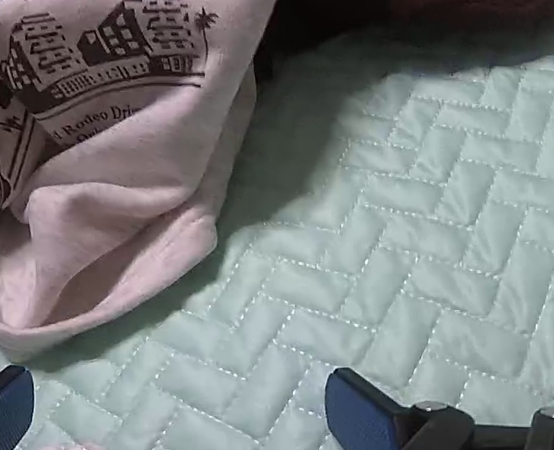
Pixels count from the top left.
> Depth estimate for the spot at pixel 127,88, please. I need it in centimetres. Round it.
Close to 21 centimetres.
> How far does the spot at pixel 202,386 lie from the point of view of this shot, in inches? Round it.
Its depth is about 7 inches.
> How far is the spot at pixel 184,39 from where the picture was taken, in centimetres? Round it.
I'd say 19 centimetres.
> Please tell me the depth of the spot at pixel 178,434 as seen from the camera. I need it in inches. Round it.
Roughly 7 inches.
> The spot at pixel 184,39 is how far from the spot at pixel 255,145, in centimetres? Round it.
Somewhere around 7 centimetres.
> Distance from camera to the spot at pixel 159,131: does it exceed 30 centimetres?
no
